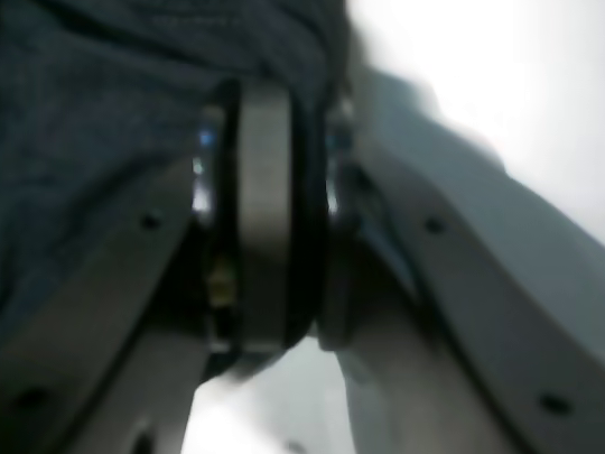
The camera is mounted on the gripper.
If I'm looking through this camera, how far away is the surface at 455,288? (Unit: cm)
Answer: ~7.4 centimeters
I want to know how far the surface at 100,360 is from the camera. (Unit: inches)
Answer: ~2.5 inches
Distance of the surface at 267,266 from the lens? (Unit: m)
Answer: ~0.096 meters
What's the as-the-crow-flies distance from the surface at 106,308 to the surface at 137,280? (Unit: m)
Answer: ~0.006 meters
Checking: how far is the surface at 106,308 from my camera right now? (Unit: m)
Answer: ~0.071 meters
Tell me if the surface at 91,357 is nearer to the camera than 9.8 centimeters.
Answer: yes
